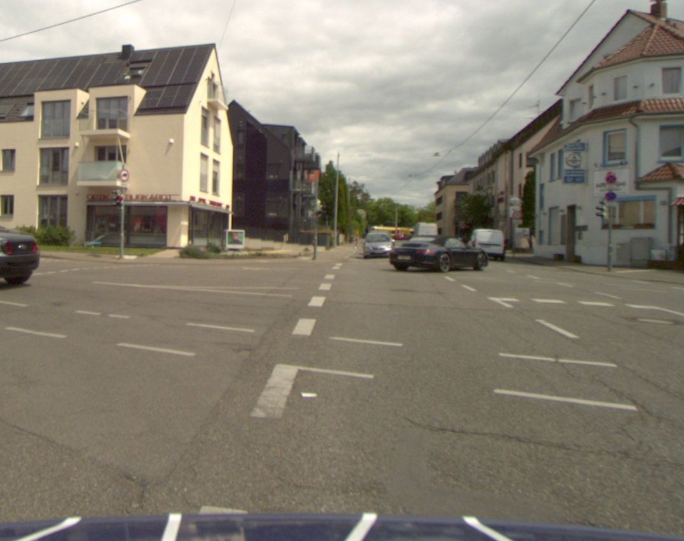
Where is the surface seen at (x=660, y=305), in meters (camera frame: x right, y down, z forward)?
(6.33, 0.67, 14.81)

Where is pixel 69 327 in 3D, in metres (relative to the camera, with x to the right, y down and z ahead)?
(-4.06, 0.89, 7.93)

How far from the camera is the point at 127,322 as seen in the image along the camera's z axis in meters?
8.73

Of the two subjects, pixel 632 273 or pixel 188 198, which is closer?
pixel 632 273

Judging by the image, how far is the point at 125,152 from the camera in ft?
110

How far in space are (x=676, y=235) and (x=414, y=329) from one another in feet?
85.1

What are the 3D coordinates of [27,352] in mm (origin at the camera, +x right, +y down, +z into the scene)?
(-3872, 1055, 6451)

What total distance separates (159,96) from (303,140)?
24090mm

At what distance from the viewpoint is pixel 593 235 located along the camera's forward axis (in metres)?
34.6

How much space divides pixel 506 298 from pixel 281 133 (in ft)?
122

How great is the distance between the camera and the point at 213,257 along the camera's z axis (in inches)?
1031

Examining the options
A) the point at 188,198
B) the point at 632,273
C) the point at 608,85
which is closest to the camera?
the point at 632,273

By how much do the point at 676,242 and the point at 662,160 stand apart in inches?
157

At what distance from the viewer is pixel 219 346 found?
746 centimetres

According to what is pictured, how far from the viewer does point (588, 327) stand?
34.7 feet

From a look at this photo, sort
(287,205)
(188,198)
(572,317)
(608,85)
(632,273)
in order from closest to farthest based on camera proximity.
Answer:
(572,317) → (632,273) → (188,198) → (608,85) → (287,205)

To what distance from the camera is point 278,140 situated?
46749 millimetres

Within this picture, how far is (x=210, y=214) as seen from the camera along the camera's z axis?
34.8m

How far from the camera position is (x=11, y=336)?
7.12 m

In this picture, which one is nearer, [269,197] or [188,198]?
[188,198]

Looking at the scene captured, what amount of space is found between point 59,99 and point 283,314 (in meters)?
26.7

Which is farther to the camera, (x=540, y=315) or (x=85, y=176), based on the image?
(x=85, y=176)

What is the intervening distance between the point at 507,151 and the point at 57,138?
46448 mm
